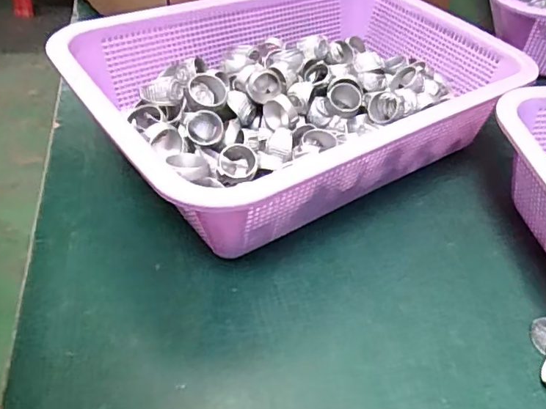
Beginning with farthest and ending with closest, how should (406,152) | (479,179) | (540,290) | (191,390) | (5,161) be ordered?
1. (5,161)
2. (479,179)
3. (406,152)
4. (540,290)
5. (191,390)

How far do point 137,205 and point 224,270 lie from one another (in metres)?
0.083

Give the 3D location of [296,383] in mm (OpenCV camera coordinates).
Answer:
(13, 94, 275)

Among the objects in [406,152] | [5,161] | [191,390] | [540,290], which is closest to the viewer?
[191,390]

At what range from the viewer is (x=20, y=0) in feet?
6.083

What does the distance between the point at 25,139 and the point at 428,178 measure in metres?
1.338

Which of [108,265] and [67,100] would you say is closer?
[108,265]

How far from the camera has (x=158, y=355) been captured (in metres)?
0.287

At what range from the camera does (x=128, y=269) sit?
1.078ft

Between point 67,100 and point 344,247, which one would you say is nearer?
point 344,247

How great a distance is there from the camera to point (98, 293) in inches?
12.38

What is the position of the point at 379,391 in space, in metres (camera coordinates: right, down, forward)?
(0.056, 0.099, 0.270)

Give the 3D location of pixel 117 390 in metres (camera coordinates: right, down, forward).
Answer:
(-0.077, 0.093, 0.272)

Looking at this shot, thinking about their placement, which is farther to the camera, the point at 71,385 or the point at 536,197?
the point at 536,197

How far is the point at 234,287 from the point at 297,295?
38 mm

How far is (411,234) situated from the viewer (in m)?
0.357

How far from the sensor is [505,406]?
10.36 inches

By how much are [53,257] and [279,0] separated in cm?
27.7

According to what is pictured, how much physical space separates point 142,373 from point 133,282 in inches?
2.36

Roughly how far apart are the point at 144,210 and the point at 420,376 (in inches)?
8.21

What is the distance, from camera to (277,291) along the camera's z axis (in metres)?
0.317

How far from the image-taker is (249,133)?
1.230 ft

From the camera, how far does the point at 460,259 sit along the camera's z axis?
0.338m
